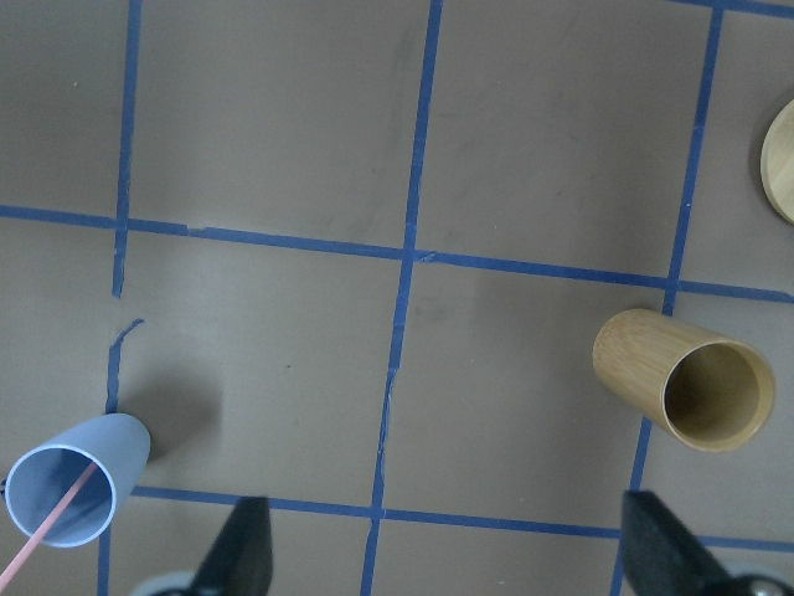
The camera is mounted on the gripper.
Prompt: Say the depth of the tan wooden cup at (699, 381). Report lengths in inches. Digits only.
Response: 18.8

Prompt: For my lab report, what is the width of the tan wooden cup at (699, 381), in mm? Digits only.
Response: 78

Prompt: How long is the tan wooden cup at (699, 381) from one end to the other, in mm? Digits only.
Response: 144

